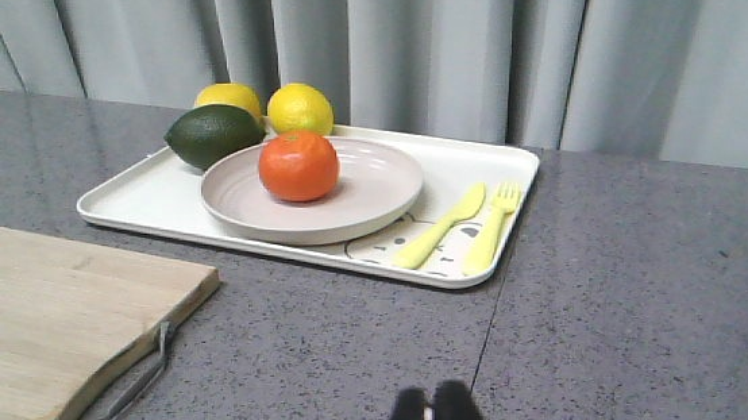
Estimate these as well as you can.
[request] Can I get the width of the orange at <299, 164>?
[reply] 7.0 cm
